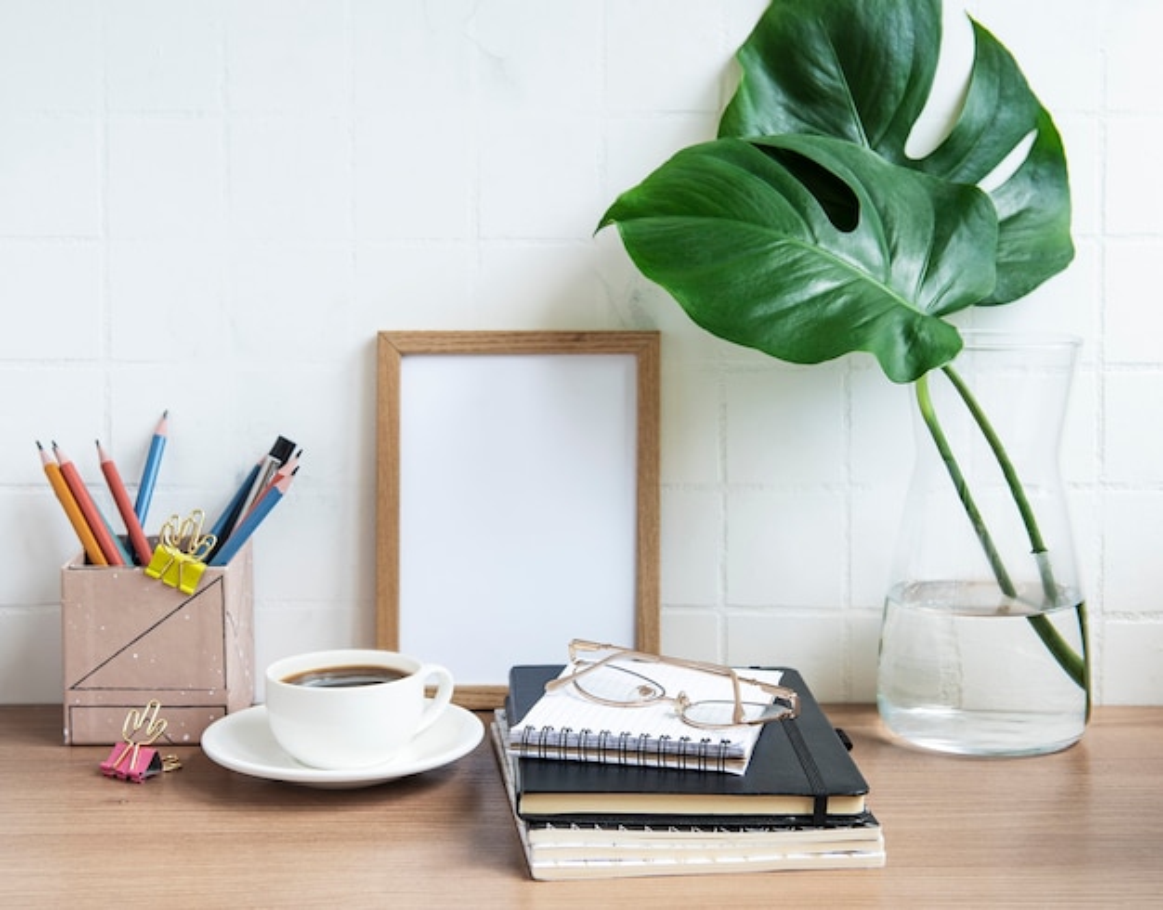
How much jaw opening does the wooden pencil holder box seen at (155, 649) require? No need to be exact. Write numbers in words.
Ninety millimetres
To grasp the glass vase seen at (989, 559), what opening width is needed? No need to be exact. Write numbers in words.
Ninety millimetres
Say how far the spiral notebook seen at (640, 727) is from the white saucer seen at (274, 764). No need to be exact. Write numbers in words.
One hundred seventy-five millimetres
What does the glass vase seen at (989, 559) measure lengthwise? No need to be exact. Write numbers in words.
Two hundred ten millimetres
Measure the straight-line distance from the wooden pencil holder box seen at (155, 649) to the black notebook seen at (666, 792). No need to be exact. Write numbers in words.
Two hundred eighty-nine millimetres
